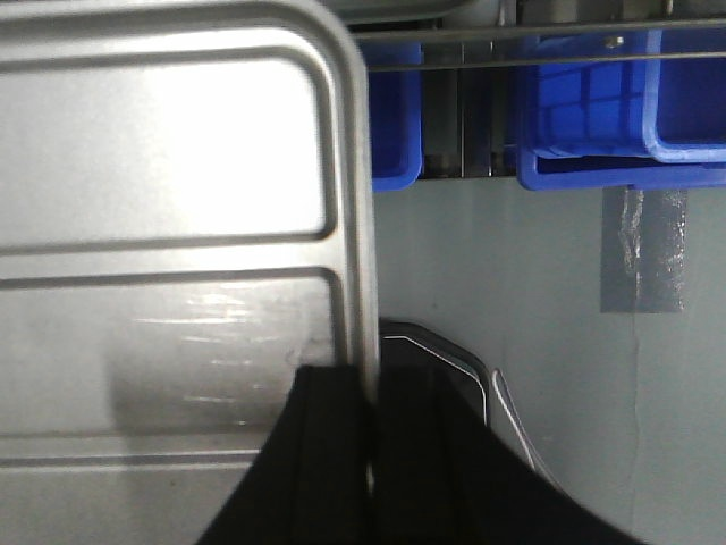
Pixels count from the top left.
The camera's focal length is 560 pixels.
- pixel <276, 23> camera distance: 11.4 cm
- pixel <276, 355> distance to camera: 13.2 cm
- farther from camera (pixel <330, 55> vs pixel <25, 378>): Pixel <25, 378>
